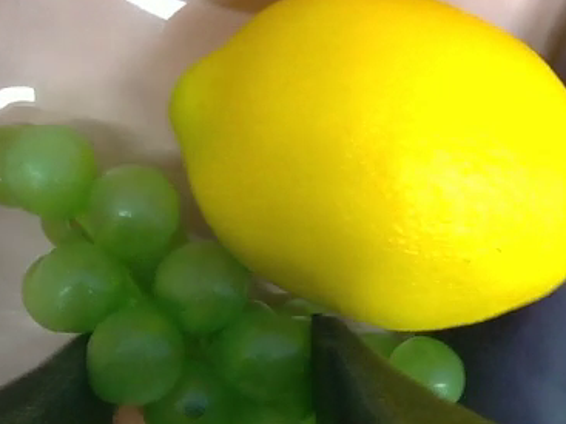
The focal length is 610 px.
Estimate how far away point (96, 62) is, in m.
0.14
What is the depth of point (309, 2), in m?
0.11
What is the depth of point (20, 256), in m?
0.15
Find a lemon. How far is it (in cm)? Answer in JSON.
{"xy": [387, 154], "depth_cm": 9.9}
